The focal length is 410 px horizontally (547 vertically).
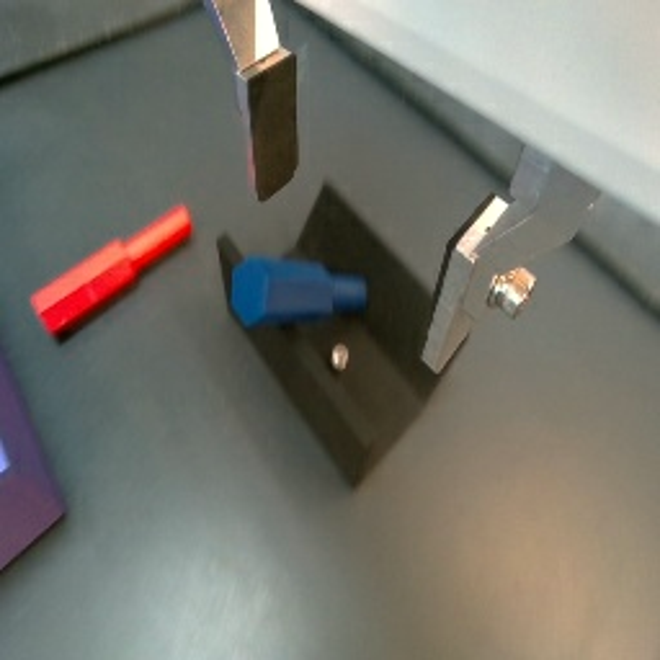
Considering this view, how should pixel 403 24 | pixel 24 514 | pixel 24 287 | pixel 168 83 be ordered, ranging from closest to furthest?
pixel 403 24, pixel 24 514, pixel 24 287, pixel 168 83

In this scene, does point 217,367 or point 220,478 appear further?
point 217,367

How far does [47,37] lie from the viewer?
360 millimetres

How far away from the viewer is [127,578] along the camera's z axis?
0.638 feet

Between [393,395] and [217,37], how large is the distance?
33.9 cm

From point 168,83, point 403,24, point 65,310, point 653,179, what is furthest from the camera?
point 168,83

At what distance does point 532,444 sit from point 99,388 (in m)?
0.258

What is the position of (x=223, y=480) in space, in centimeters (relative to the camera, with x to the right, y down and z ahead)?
(-5.4, 6.0, 21.8)

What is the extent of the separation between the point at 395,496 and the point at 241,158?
0.765 feet

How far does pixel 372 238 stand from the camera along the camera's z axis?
0.251 m

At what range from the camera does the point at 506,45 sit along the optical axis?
0.065m

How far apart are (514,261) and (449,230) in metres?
0.224

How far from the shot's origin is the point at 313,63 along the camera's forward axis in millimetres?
399

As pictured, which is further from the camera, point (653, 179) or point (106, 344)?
point (106, 344)

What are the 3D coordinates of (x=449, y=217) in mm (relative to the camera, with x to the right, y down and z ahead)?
(100, -68, 317)

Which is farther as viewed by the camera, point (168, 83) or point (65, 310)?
point (168, 83)

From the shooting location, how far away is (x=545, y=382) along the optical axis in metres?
0.258

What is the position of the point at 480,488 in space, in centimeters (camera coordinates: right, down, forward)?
(8.9, 6.6, 22.5)

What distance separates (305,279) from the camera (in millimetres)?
193

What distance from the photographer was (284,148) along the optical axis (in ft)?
0.520

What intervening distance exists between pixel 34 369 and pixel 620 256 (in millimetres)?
400

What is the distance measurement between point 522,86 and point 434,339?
0.066 meters

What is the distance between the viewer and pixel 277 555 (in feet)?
0.668
